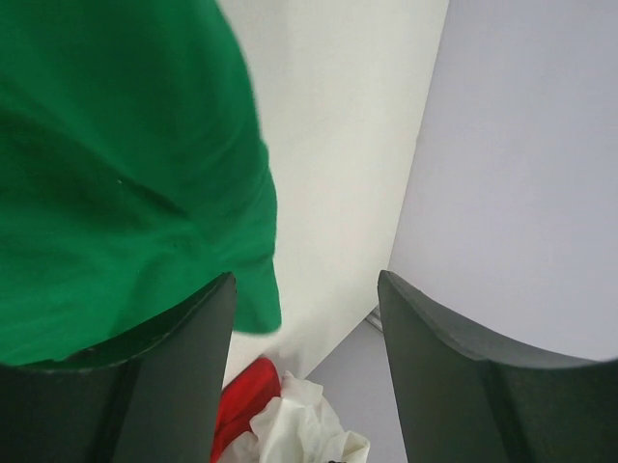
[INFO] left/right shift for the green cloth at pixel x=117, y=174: 0.087 meters left
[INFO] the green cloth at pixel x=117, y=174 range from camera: 0.172 meters
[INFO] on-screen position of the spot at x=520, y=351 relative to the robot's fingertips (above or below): below
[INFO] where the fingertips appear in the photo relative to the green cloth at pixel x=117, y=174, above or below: below
